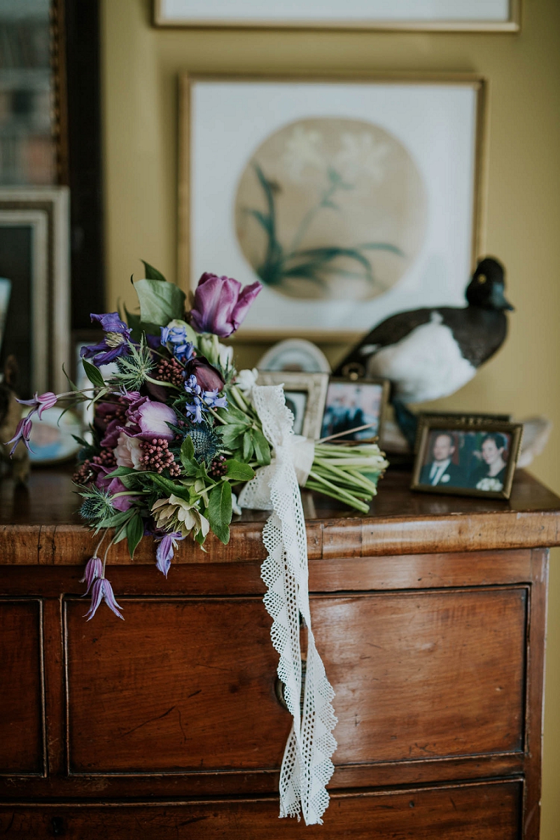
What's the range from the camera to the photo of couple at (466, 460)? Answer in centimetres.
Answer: 88.7cm or so.
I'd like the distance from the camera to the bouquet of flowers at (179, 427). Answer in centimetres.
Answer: Looks like 75.7cm.
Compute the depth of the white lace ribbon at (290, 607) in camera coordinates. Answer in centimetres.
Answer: Roughly 76.4cm.
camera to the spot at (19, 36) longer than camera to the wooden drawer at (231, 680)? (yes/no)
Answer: yes
